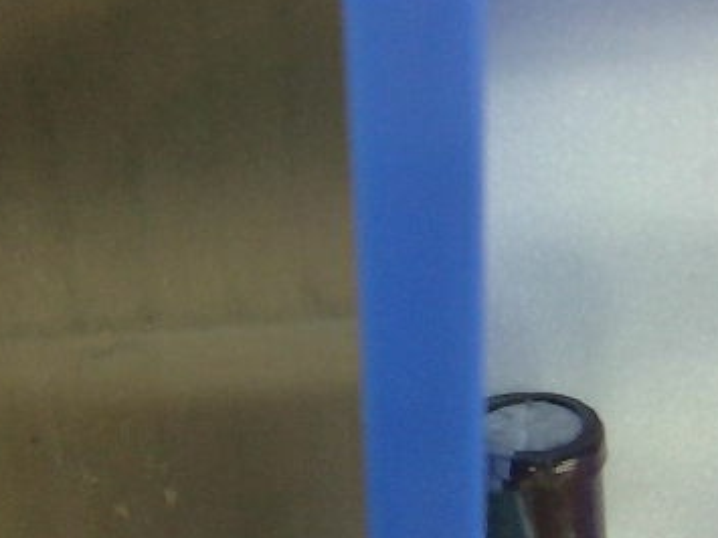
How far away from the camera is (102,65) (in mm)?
217

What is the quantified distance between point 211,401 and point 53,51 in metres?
0.095

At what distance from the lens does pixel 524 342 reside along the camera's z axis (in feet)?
0.796

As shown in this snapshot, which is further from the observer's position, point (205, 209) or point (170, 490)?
point (170, 490)

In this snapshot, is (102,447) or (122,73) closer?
(122,73)

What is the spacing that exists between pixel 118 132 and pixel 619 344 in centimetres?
13.8

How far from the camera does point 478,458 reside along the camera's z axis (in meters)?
0.103

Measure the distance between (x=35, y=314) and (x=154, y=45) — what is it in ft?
0.243

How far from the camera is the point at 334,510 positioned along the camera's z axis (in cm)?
25.6

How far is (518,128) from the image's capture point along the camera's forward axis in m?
0.225

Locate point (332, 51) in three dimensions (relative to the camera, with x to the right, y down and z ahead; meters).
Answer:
(-0.006, -0.051, 0.219)

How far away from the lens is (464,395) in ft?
0.326

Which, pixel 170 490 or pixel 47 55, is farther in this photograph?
pixel 170 490

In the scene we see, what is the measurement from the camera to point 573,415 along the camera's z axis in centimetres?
23.1

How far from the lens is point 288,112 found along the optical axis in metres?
0.223

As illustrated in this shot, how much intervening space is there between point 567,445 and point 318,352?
6.6cm

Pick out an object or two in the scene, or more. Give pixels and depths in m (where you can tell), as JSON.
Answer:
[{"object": "battery", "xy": [549, 482]}, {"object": "blue wall", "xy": [421, 270], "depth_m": 0.093}]

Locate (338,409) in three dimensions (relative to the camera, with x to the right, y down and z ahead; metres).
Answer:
(-0.005, 0.037, 0.248)
